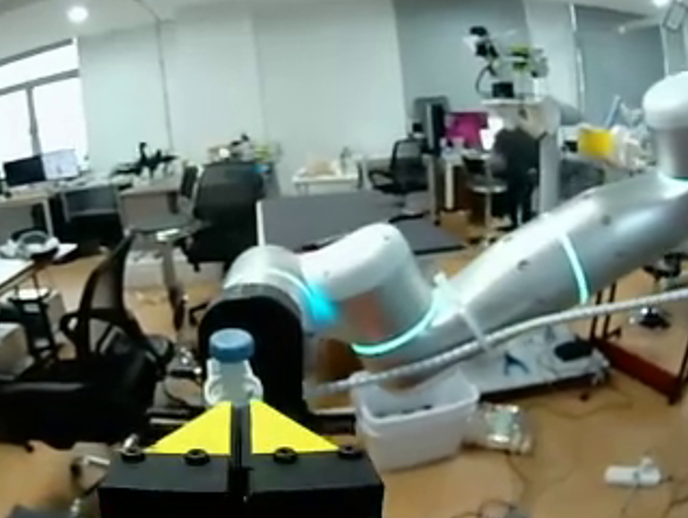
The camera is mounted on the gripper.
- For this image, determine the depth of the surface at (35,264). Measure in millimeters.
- 1626 millimeters
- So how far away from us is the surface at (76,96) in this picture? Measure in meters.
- 4.450 meters
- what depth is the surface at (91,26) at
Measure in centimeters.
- 392.7 centimeters
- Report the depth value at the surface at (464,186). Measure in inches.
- 175.7 inches
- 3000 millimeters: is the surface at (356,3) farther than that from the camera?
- Yes
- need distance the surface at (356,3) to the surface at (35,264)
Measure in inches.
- 168.0 inches
